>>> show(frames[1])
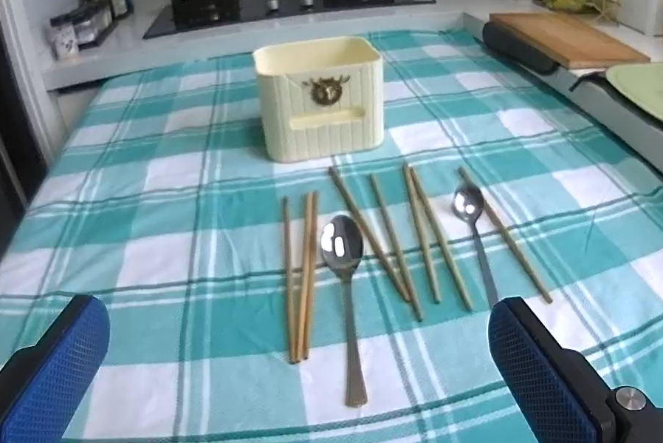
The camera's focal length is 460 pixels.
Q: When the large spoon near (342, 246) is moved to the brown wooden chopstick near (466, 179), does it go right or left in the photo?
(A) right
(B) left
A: A
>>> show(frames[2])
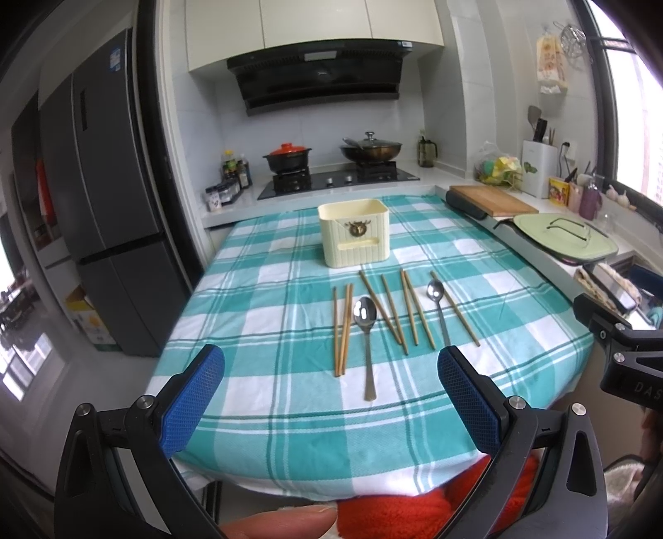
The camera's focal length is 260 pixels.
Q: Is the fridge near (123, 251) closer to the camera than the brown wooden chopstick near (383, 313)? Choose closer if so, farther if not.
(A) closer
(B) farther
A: B
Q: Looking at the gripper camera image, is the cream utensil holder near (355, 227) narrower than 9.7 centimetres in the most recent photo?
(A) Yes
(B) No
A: B
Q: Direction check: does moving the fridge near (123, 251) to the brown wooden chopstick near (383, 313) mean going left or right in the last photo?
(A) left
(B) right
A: B
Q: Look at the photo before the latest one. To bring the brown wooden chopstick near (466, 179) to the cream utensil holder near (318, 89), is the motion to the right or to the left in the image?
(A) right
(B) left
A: B
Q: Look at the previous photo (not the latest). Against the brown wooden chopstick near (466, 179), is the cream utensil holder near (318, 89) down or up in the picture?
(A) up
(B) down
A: A
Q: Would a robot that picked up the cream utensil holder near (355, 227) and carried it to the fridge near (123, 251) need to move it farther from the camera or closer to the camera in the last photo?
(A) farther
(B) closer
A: A
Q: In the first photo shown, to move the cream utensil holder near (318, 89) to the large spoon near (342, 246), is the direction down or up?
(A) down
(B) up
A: A
